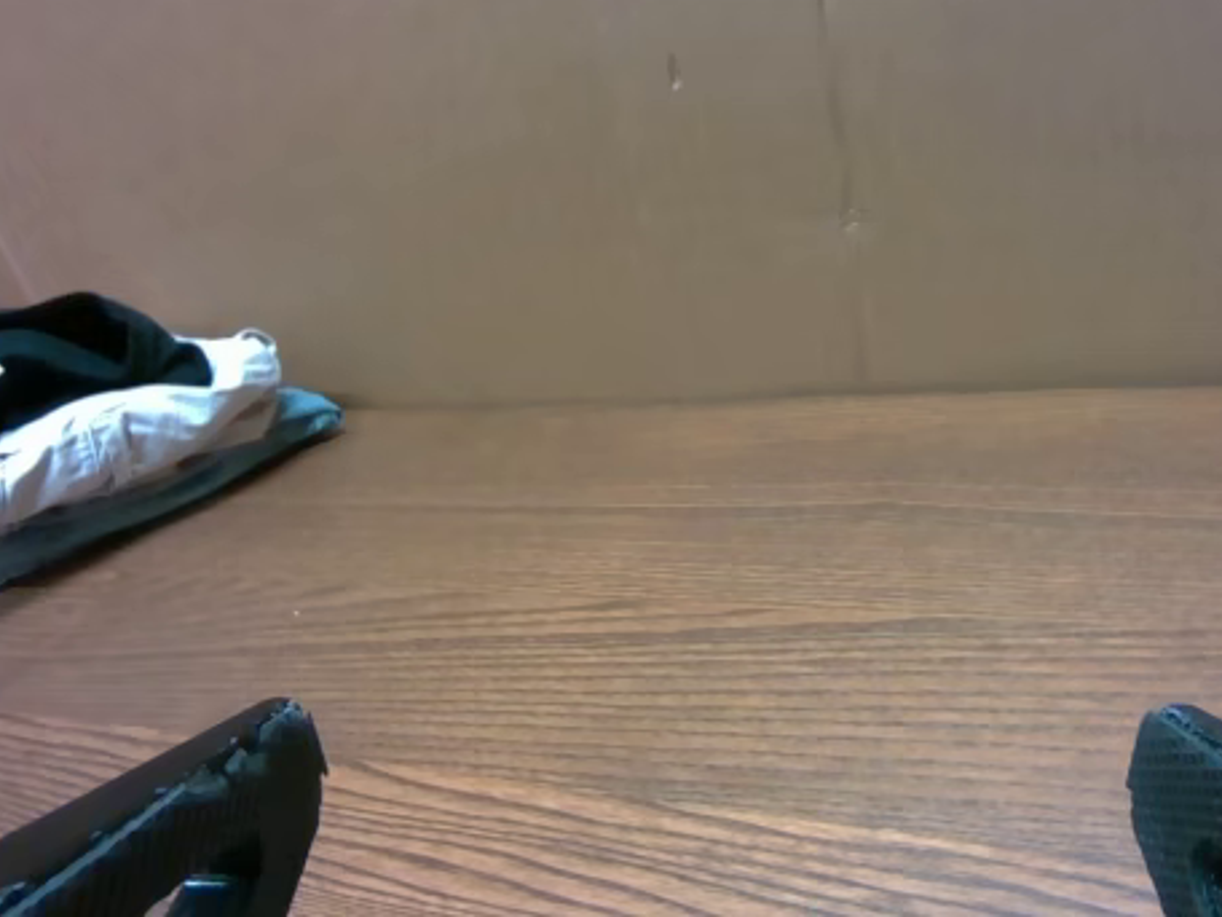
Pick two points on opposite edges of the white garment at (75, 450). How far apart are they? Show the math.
Physical span ~ 6.2 cm
Endpoints: (59, 407), (93, 497)
Span in pixels = sqrt((93 - 59)**2 + (497 - 407)**2) = 96 px
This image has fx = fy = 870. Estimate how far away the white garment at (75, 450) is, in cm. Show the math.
Depth = focal length * physical span / span in pixels = 870 * 6.2 / 96 = 56.2 cm
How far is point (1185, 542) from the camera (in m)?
0.425
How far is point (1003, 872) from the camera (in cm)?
28.3
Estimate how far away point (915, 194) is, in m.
0.564
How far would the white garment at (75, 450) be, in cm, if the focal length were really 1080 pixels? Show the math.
Depth = focal length * physical span / span in pixels = 1080 * 6.2 / 96 = 69.8 cm
